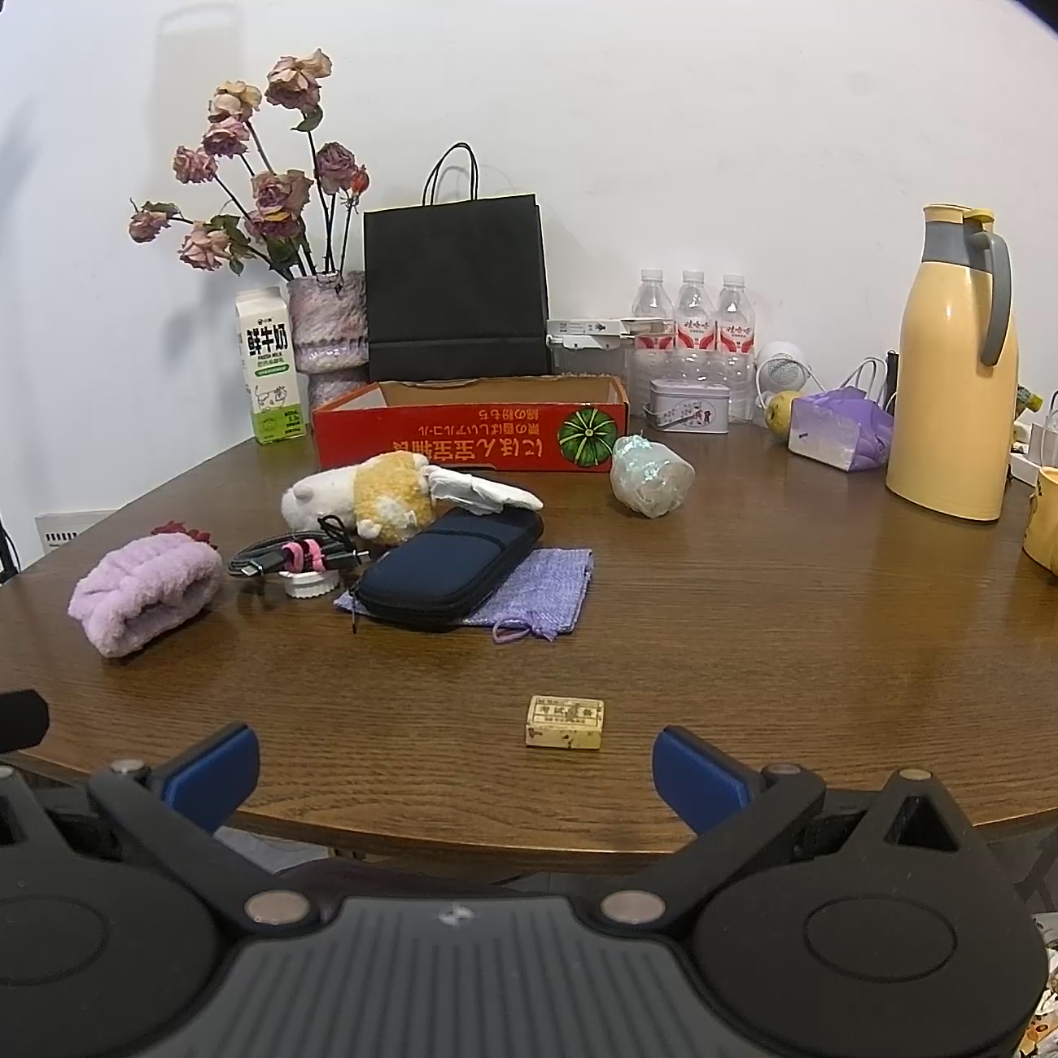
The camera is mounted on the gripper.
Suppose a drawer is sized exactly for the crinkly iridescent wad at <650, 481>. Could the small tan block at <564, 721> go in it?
Yes

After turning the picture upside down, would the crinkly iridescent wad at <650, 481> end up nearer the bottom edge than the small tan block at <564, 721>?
Yes

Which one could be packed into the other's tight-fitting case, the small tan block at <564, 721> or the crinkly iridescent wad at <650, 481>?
The small tan block

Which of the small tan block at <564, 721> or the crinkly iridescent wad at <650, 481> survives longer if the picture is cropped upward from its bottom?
The crinkly iridescent wad

